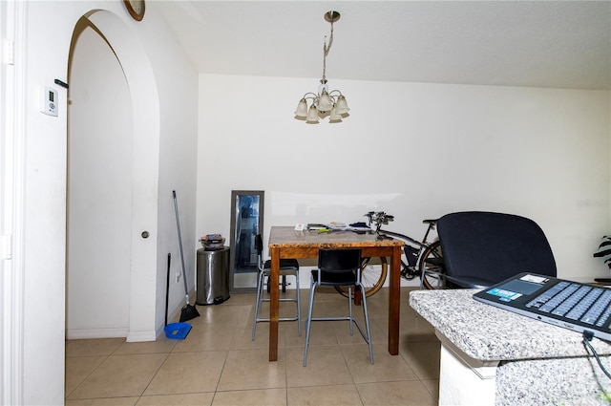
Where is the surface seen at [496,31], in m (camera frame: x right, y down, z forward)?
(1.84, -1.65, 2.51)

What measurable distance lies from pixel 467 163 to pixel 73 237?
470cm

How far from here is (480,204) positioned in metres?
3.83

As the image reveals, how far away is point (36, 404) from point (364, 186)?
3451 millimetres

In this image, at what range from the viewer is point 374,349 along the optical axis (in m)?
2.28

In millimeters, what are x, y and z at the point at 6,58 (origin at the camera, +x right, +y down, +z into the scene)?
(-1221, -588, 1067)

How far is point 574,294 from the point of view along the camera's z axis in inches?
25.8

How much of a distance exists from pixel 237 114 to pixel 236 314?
8.30 feet

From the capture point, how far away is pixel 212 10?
2.30m

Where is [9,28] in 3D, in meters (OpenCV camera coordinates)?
(-1.22, -0.72, 1.07)

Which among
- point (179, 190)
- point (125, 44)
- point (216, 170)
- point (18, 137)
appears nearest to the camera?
point (18, 137)

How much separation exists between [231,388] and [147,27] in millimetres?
2829

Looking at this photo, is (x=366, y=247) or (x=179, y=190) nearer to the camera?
(x=366, y=247)

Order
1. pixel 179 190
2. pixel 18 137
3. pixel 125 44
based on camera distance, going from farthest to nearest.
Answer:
pixel 179 190 → pixel 125 44 → pixel 18 137

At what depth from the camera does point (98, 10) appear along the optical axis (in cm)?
167

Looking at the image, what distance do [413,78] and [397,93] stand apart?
0.26 meters

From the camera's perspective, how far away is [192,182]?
335 centimetres

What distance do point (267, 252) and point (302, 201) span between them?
858mm

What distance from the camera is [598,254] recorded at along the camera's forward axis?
3.86 meters

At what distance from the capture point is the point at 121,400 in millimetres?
1680

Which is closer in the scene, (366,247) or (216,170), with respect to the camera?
(366,247)

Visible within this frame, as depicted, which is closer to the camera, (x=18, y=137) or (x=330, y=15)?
(x=18, y=137)

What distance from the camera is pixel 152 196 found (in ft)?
7.45
